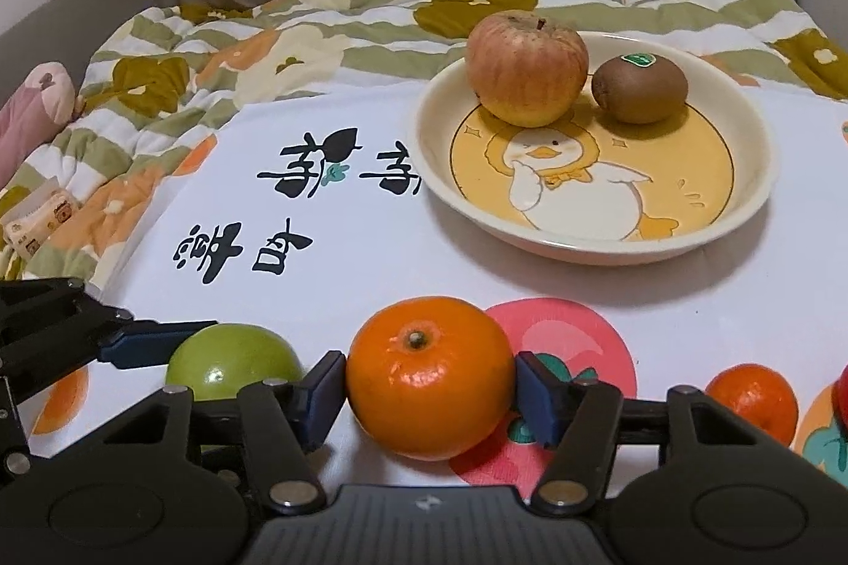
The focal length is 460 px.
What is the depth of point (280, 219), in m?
0.263
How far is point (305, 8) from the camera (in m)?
1.110
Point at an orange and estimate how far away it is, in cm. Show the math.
Position in the image: (430, 366)
Edges: (346, 385), (513, 372)
Size in the image = sqrt((513 - 346)^2 + (385 - 372)^2) = 168 px
Physical size: about 4.9 cm
Distance = focal length * physical size / size in the image = 460 * 4.9 / 168 = 13.4 cm
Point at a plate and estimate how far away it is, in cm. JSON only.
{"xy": [608, 190], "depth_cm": 21.7}
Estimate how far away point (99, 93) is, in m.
0.874
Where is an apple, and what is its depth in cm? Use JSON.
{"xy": [225, 357], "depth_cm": 14.5}
